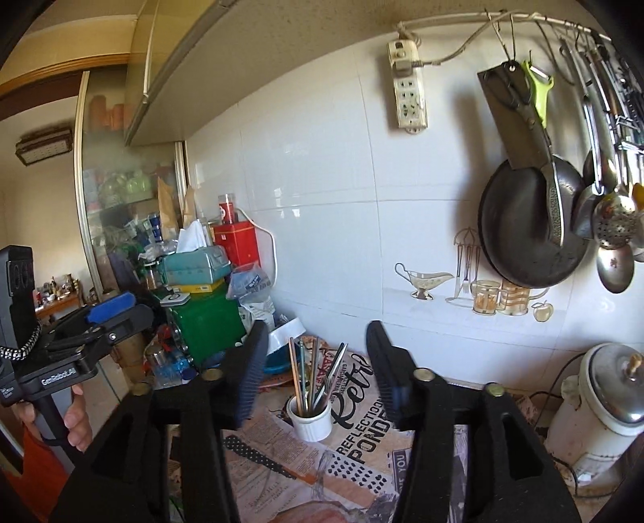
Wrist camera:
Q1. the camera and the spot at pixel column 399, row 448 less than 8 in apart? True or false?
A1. false

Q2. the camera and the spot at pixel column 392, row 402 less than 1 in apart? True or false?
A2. false

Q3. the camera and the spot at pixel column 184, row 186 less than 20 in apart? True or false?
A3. false

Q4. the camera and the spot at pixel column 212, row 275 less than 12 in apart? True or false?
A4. false

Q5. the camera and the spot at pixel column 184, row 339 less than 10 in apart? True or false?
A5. false

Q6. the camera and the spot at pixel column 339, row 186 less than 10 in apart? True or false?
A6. false

